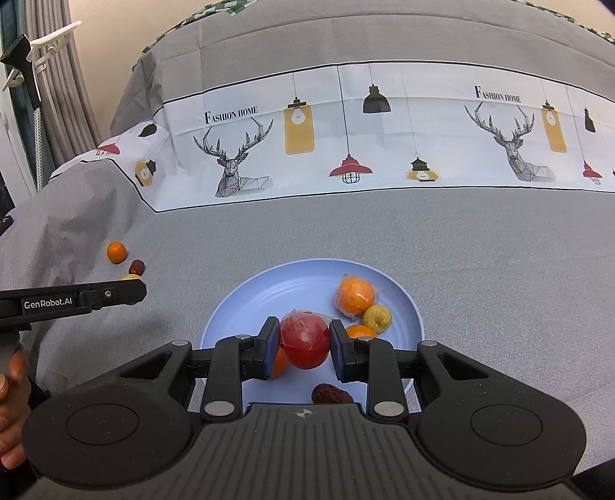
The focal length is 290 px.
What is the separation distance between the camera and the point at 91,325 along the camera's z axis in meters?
0.317

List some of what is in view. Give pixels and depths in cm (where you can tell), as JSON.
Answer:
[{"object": "blue plate", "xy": [269, 292], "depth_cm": 31.6}, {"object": "small yellow fruit", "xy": [378, 318], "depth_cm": 24.7}, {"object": "white rack", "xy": [56, 35]}, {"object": "dark date", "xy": [331, 394], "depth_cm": 20.2}, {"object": "plastic-wrapped red fruit", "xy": [306, 340], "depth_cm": 12.6}]

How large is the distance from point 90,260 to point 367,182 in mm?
525

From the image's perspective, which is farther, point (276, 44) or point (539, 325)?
point (276, 44)

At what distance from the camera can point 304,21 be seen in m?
0.487

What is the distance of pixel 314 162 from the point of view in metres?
0.558

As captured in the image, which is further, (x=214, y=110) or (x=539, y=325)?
(x=214, y=110)

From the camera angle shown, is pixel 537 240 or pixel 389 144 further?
pixel 389 144

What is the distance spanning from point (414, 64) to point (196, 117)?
51.3 centimetres

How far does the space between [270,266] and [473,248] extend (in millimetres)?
268

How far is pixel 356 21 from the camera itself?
47.2 centimetres

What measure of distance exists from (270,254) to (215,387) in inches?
12.86

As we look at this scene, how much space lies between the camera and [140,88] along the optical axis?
639 millimetres

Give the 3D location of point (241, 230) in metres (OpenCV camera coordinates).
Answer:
(-0.103, -0.044, 0.452)

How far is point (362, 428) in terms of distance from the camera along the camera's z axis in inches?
2.02

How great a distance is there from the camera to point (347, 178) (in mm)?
521

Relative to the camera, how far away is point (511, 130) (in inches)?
18.49

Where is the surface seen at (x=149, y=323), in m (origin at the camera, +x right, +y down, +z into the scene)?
(-0.193, 0.081, 0.314)
